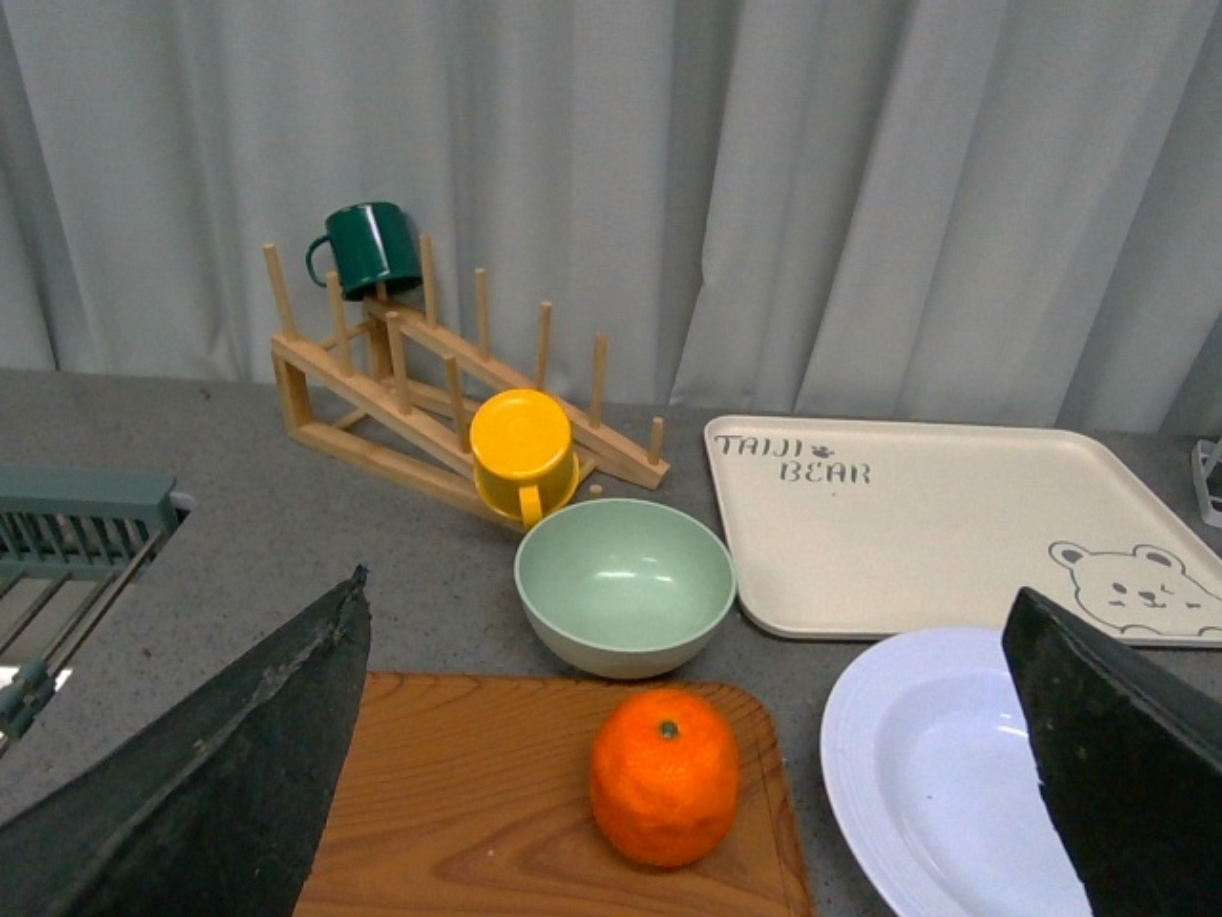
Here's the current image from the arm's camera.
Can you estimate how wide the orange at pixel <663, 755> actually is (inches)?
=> 2.6 inches
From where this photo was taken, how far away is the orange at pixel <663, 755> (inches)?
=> 13.2 inches
